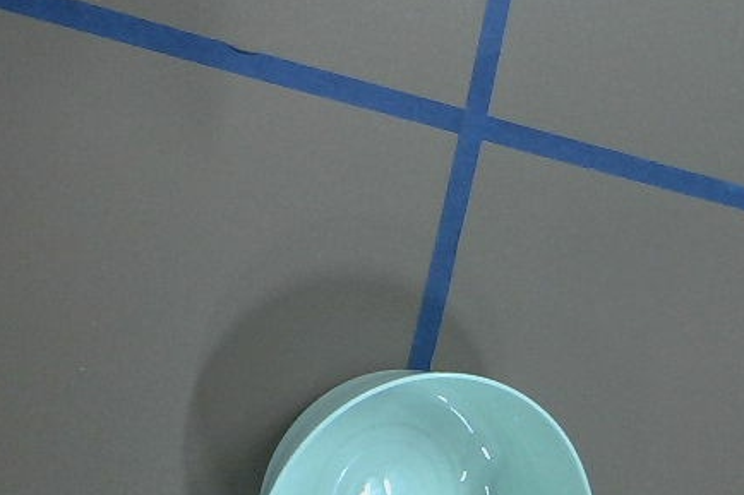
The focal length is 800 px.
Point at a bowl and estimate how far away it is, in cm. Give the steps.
Location: (402, 453)
Endpoints: (275, 453), (575, 453)
Apparent size = 575 - 275 = 300 px
Physical size ~ 10.1 cm
Depth = focal length * physical size / apparent size = 800 * 10.1 / 300 = 26.9 cm
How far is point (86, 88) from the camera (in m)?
0.277
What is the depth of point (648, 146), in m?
0.332
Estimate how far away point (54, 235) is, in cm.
27.4
